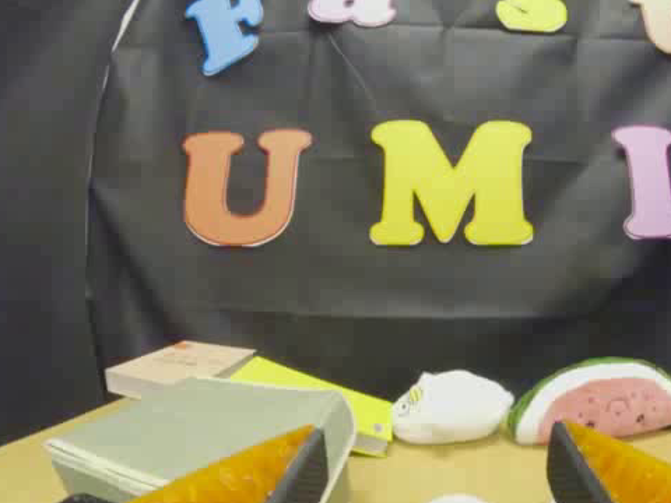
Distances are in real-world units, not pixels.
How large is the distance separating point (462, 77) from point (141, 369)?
0.951 metres

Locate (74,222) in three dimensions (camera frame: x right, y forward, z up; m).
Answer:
(-0.684, 1.012, 0.077)

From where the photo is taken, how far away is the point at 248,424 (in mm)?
380

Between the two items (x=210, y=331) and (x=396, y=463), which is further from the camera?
(x=210, y=331)

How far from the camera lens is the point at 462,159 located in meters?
0.944

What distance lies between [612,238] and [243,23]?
1.127 metres

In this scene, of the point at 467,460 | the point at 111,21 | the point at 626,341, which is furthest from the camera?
the point at 111,21

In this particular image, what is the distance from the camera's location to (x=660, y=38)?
2.661ft

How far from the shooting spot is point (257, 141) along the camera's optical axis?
1.040 meters

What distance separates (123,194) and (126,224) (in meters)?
0.085

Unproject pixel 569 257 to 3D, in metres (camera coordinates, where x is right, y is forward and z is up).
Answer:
(0.496, 0.872, -0.017)

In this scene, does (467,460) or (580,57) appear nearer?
(467,460)

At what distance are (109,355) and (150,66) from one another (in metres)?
0.861

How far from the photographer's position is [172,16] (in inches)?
42.86

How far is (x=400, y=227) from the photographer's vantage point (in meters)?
0.968

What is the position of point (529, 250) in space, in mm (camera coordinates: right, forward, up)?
(411, 901, 1)

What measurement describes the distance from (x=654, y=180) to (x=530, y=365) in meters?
0.567

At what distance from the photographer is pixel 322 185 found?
100.7cm

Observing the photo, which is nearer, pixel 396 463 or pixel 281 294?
pixel 396 463

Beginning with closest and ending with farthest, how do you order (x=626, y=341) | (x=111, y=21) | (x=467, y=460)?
(x=467, y=460) → (x=626, y=341) → (x=111, y=21)

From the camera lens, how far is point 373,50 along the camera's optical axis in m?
0.991

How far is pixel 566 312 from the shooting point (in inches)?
34.26

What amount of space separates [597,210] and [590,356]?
38.2 centimetres
